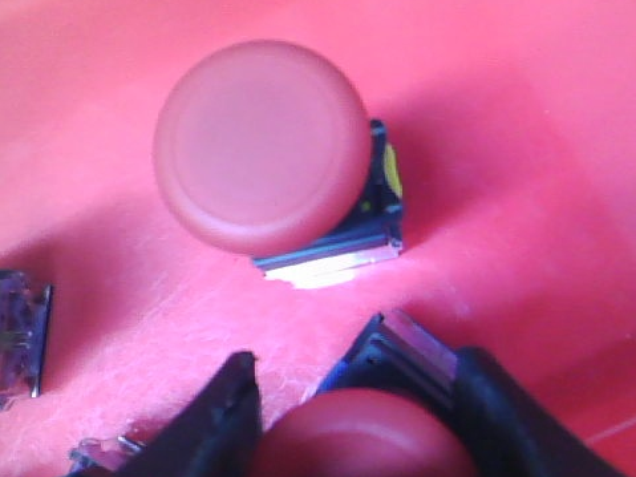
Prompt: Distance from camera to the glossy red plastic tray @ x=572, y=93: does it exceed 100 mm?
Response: Yes

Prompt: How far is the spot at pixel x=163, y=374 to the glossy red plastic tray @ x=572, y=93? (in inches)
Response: 5.5

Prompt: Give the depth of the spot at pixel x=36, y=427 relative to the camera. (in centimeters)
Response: 19.2

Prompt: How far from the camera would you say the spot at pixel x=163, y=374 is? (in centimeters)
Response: 18.9

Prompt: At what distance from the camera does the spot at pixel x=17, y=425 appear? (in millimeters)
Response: 194

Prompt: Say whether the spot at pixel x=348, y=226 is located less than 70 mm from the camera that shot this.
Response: No

